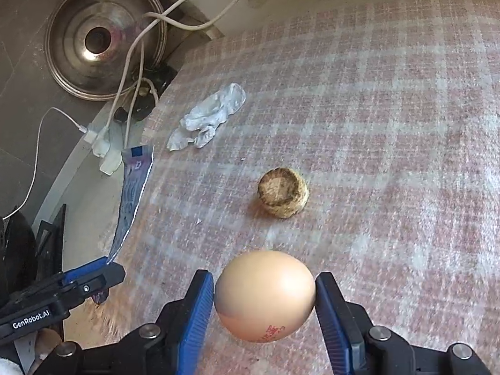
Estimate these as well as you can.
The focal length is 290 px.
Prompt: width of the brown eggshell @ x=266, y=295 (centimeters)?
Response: 4.0 cm.

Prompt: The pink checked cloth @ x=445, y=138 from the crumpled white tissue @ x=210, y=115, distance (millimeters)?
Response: 260 mm.

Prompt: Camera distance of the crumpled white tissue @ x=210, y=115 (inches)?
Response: 13.2 in.

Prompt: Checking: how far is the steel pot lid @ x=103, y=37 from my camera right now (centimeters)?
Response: 48.2 cm.

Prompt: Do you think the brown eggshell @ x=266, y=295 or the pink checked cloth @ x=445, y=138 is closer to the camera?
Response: The brown eggshell.

